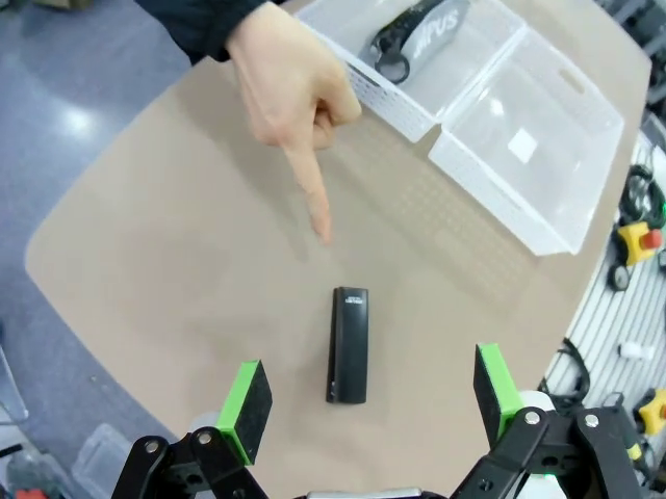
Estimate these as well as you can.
The scene depth at the spot at pixel <433, 195> is 436 mm.
A straight line from the spot at pixel <510, 418> to the black stapler at <350, 343> would be 255 mm long.
Seen from the camera, the spot at pixel <44, 436> lies at a depth of 1069 mm.
Of the spot at pixel <314, 343> and the spot at pixel <646, 162>, the camera is closer to the spot at pixel <314, 343>.
From the lens, the black stapler at <350, 343> is about 341 mm away.
The camera is separated from the spot at pixel <53, 441> by 1073 mm.
